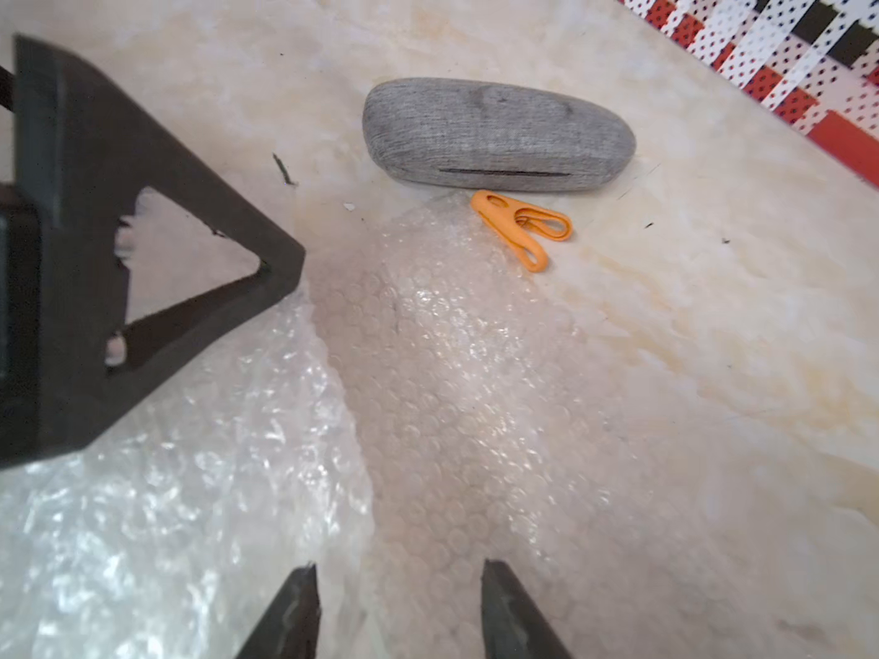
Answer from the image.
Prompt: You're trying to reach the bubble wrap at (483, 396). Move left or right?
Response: Easy: right.

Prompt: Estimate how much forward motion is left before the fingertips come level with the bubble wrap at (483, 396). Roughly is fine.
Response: Approx. 12 centimetres.

